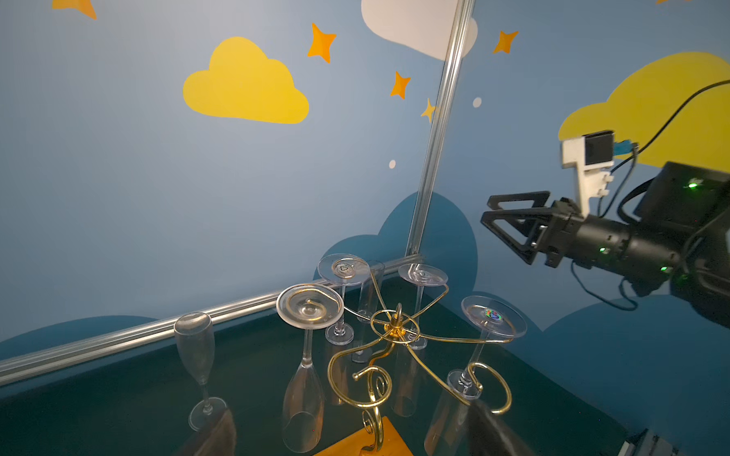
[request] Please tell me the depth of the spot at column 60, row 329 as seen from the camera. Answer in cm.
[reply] 47 cm.
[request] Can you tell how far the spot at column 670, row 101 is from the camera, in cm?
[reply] 58 cm.
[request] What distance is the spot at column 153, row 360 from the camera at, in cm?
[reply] 56 cm.
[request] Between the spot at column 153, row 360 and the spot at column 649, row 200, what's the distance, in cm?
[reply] 88 cm.
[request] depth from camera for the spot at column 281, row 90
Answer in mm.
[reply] 602 mm.
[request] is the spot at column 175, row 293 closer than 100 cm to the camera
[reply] Yep.
